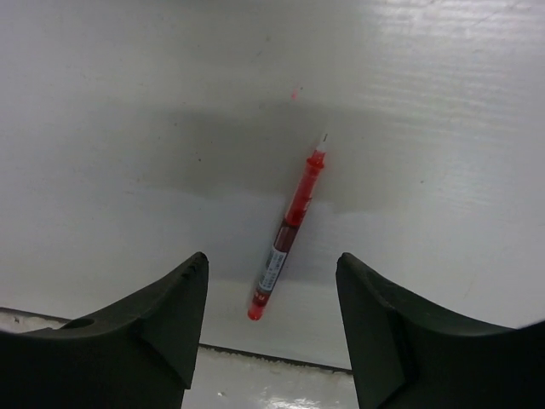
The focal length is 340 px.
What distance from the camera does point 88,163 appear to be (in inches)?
6.87

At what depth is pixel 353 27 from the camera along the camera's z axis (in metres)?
0.129

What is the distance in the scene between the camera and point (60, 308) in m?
0.239

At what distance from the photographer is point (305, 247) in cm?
18.3

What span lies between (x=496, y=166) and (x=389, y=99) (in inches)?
2.27

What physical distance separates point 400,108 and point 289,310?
0.133m

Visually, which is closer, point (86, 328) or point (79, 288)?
point (86, 328)

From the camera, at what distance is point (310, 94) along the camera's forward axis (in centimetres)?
14.3

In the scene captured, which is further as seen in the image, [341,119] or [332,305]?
[332,305]

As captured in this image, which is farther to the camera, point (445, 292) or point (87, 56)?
point (445, 292)

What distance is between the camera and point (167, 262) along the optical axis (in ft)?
0.663

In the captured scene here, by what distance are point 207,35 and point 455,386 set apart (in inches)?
5.58

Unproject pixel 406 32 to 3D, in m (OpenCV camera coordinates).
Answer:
(0.050, -0.067, 0.127)

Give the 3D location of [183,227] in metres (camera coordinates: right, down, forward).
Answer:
(-0.052, 0.011, 0.187)

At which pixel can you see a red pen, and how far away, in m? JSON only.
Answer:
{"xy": [289, 230], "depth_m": 0.172}

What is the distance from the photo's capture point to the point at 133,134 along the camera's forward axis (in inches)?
6.42

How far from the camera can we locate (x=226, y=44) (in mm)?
138

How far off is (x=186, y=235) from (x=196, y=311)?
0.254 ft
